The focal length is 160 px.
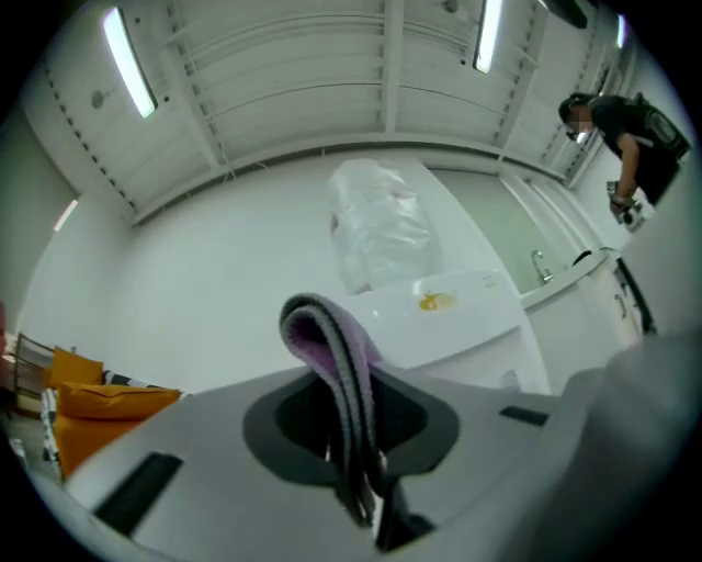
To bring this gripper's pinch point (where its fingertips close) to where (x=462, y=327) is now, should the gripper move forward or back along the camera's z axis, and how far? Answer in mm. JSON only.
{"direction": "forward", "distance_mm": 76}

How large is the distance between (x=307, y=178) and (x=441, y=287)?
1.522 metres

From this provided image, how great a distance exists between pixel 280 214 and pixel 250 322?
77.3 cm

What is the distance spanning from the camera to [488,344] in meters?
0.203

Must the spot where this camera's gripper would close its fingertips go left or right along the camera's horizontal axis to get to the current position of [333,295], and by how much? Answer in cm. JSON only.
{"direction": "left", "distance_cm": 8.6}

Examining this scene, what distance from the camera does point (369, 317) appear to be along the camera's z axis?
0.205 m

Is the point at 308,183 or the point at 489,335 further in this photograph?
the point at 308,183

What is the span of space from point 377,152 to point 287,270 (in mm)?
1649

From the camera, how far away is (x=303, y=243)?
95.7 centimetres

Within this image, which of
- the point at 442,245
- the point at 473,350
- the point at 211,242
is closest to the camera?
the point at 473,350

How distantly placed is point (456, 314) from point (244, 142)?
91.17 inches

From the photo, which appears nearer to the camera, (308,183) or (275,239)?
(275,239)

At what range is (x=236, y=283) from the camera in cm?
85.4

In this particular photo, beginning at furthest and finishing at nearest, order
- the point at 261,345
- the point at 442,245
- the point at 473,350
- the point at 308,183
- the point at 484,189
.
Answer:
the point at 484,189
the point at 308,183
the point at 442,245
the point at 261,345
the point at 473,350

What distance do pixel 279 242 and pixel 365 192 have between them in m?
0.762

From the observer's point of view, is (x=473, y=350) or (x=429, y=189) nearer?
(x=473, y=350)

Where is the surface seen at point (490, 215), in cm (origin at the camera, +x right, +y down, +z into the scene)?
(134.1, -63.4, 123.7)

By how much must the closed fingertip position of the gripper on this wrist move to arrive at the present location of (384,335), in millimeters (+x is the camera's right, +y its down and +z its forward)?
(33, 11, 83)

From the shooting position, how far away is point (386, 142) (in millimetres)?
1557

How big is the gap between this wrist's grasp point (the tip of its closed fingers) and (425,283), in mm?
154

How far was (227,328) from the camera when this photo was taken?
0.734m

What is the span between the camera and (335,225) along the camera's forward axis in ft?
1.348

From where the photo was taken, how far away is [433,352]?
177 millimetres

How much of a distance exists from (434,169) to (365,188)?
193.4cm

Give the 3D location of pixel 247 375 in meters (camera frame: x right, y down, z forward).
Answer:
(-0.473, 0.433, 0.629)

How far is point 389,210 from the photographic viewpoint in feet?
1.118

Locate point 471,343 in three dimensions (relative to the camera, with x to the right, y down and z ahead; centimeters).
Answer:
(15.4, 7.8, 17.6)
